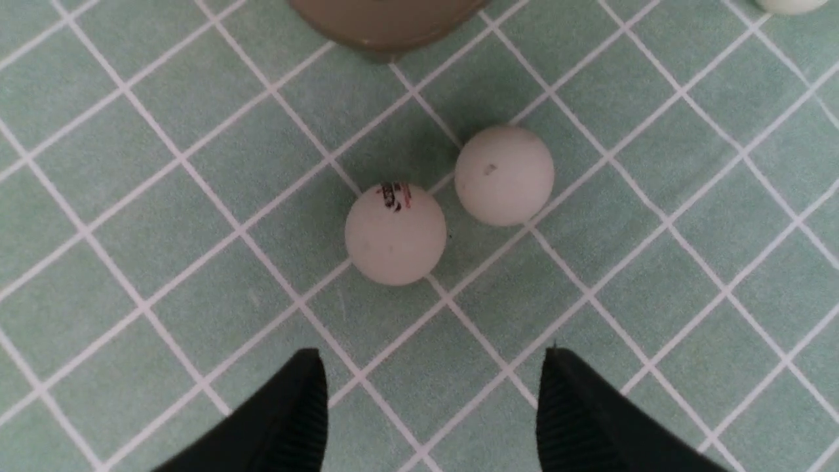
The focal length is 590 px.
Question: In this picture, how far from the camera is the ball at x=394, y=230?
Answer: About 8.4in

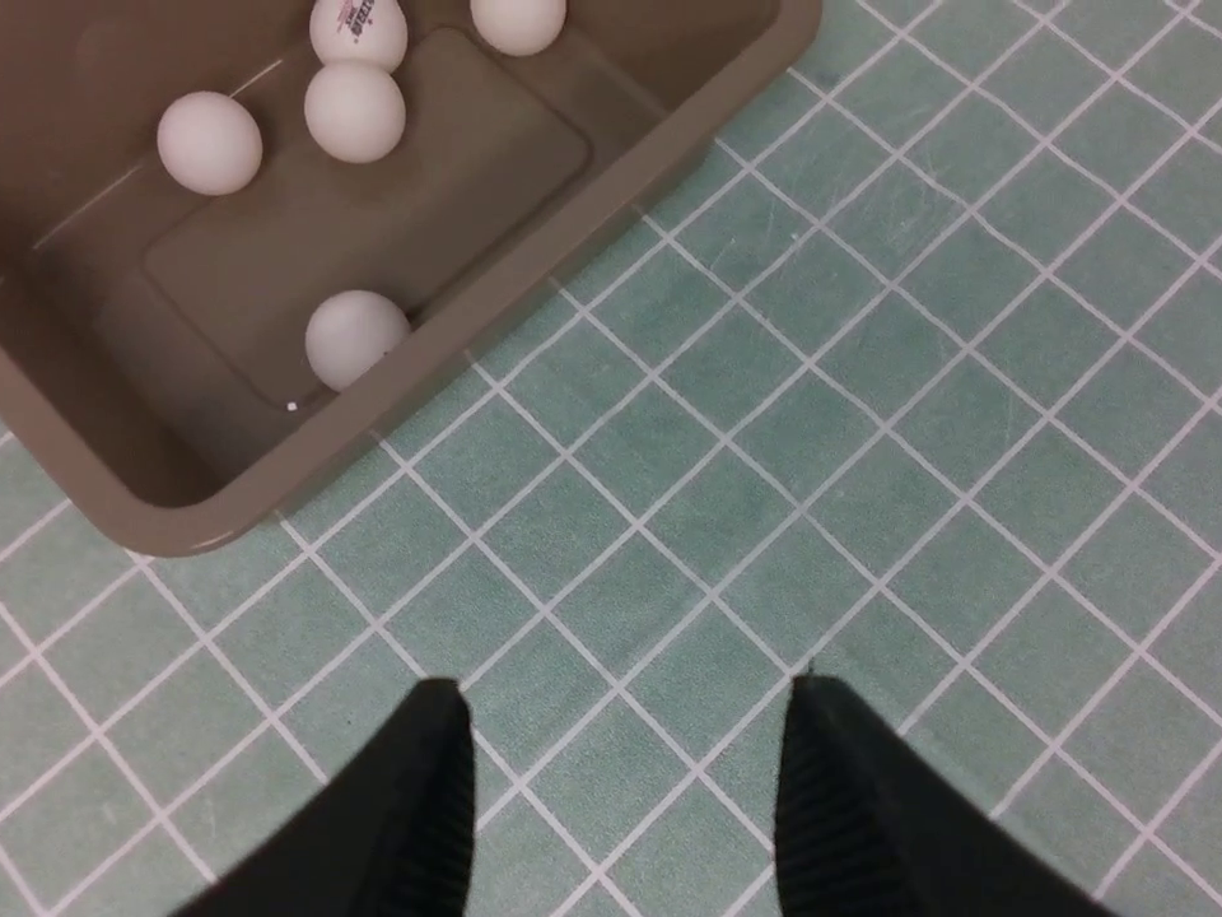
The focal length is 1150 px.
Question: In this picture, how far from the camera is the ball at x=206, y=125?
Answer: About 17.5in

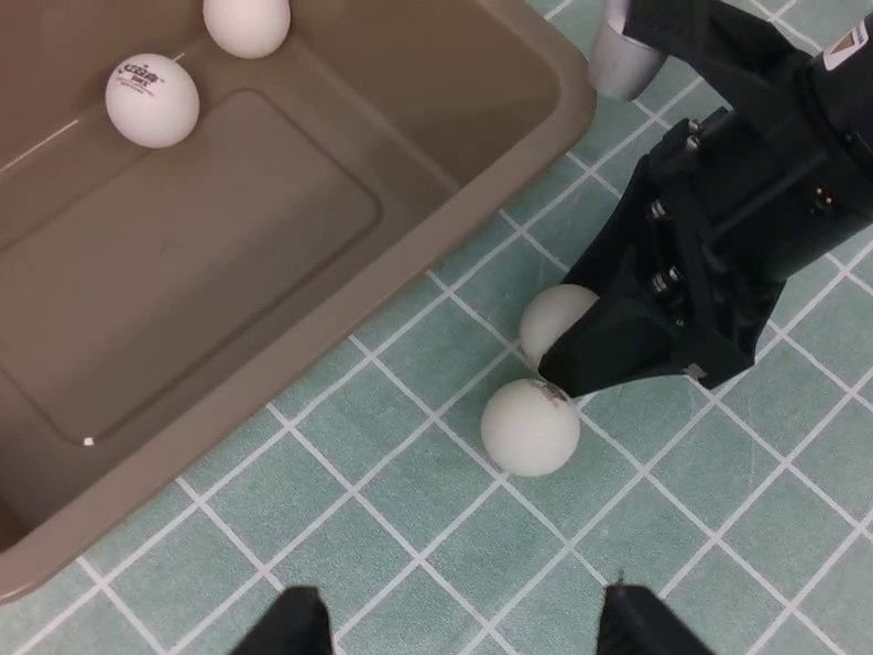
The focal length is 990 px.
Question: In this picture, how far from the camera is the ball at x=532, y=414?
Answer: About 14.8in

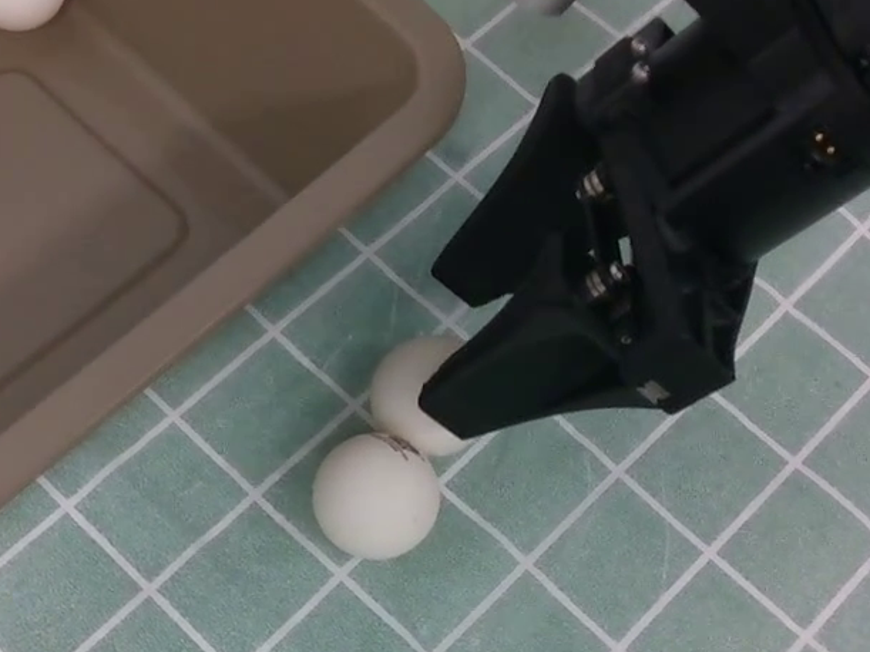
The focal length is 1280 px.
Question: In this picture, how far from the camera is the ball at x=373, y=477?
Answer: About 15.1in

